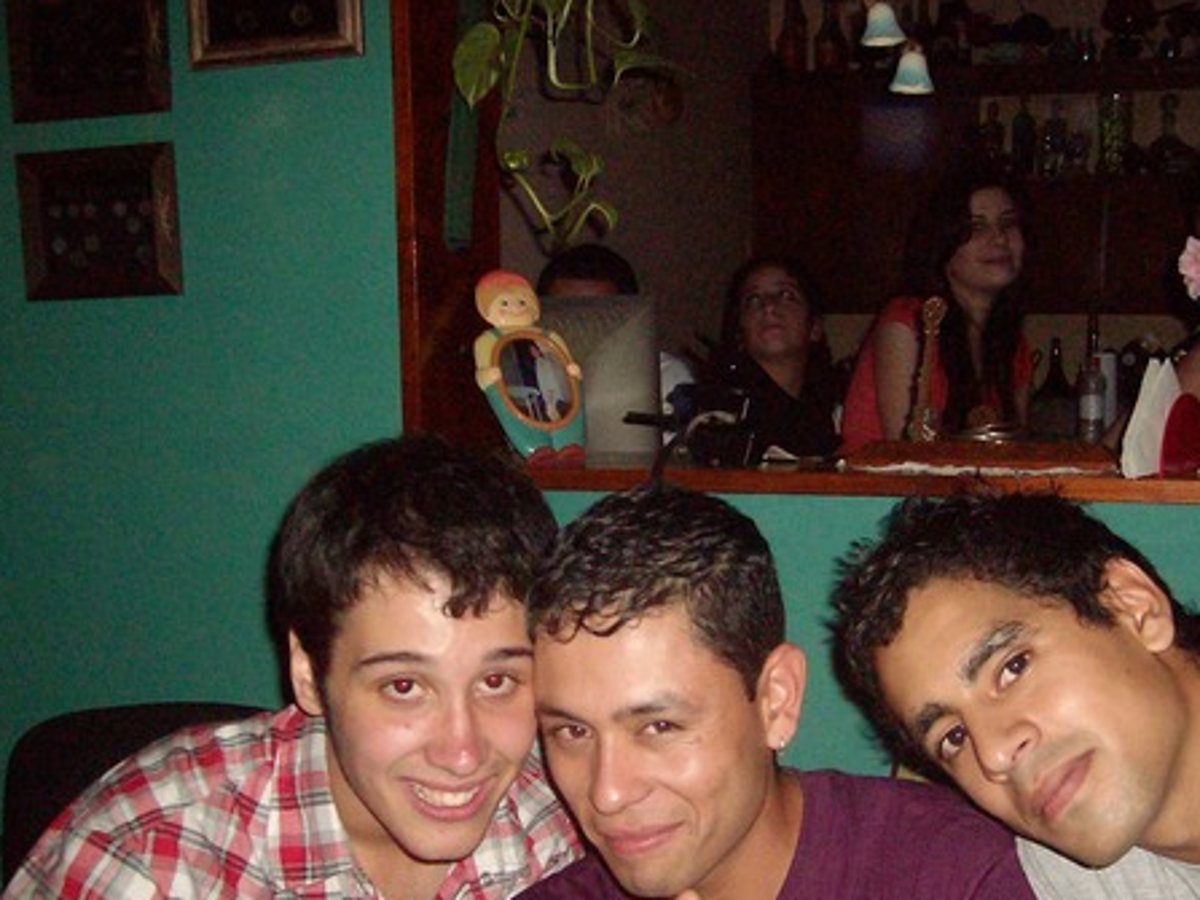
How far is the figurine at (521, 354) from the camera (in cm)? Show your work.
Edge pixels: (480, 278), (582, 459)
Physical size ~ 33.7 cm
Size in pixels = sqrt((582 - 480)**2 + (459 - 278)**2) = 208 px
Focal length ~ 1740 px
Depth = focal length * physical size / size in pixels = 1740 * 33.7 / 208 = 281.9 cm
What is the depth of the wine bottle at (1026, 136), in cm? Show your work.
Edge pixels: (1025, 97), (1025, 175)
Physical size ~ 25.0 cm
Size in pixels = 175 - 97 = 78 px
Depth = focal length * physical size / size in pixels = 1740 * 25.0 / 78 = 557.7 cm
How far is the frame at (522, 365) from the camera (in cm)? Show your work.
Edge pixels: (479, 278), (581, 459)
Physical size ~ 33.7 cm
Size in pixels = sqrt((581 - 479)**2 + (459 - 278)**2) = 208 px
Depth = focal length * physical size / size in pixels = 1740 * 33.7 / 208 = 281.9 cm
